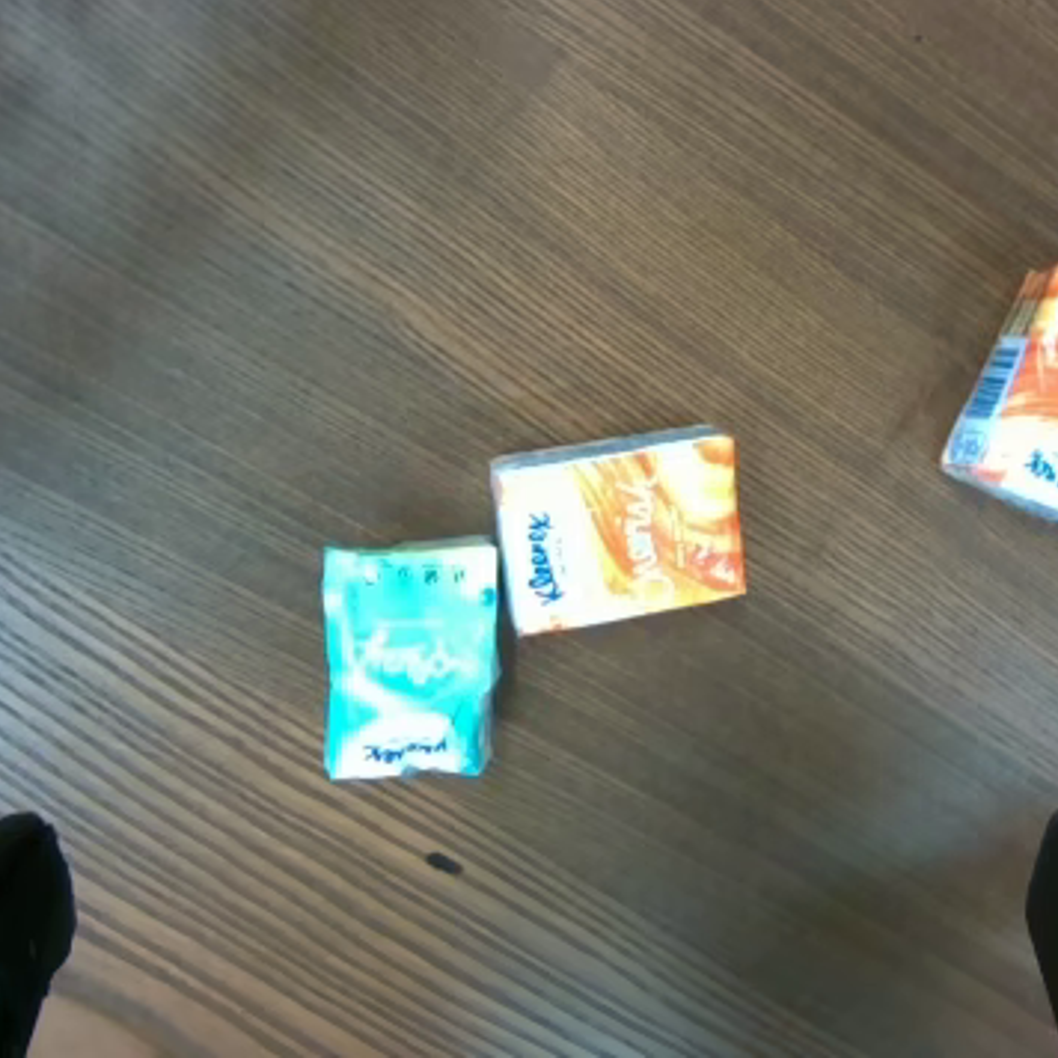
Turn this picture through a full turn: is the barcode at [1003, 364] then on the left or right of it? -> Right.
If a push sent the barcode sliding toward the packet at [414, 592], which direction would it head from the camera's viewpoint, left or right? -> Left.
